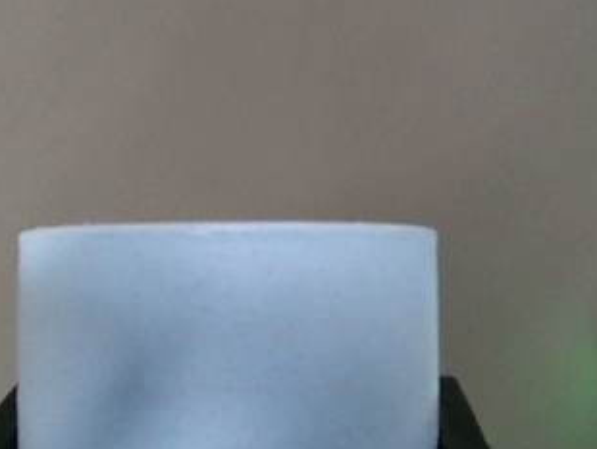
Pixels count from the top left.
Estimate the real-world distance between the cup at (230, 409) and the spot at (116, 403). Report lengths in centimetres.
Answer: 1.6 centimetres
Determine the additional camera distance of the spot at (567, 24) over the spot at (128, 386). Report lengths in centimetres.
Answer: 41.5 centimetres
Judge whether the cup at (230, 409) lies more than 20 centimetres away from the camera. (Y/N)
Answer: N
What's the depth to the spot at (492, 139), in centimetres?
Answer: 55.1 centimetres
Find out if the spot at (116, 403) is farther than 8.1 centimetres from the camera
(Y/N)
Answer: Y
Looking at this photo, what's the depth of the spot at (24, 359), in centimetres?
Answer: 11.6 centimetres
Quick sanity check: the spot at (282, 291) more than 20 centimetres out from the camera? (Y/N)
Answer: N
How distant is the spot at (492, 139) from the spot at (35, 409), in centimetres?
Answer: 48.3 centimetres
